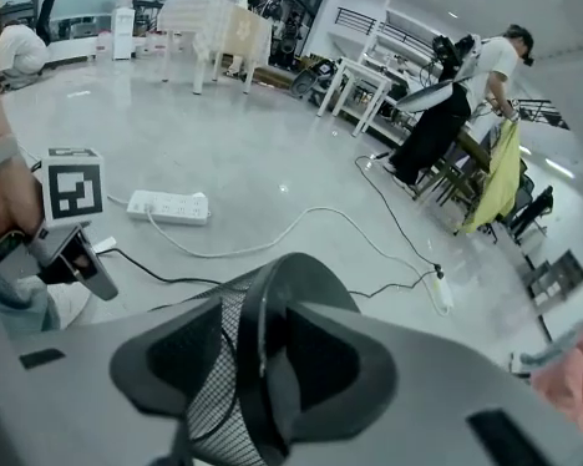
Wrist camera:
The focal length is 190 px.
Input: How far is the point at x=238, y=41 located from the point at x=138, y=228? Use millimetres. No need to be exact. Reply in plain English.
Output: The distance separating the point at x=238, y=41 and the point at x=138, y=228 is roughly 1722 mm.
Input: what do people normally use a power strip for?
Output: it's for plugging several electrical devices into one outlet.
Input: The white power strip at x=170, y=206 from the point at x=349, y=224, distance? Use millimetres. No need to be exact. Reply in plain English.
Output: Going straight from the white power strip at x=170, y=206 to the point at x=349, y=224 covers 677 mm.
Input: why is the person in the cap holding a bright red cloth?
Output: the cloth they're holding is actually yellow-green, not red.
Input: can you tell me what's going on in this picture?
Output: it's a wide-angle view from a gripper over a black mesh bin in a bright room, with cords and a power strip on a shiny floor, tables and clutter in the back, and a few people around.
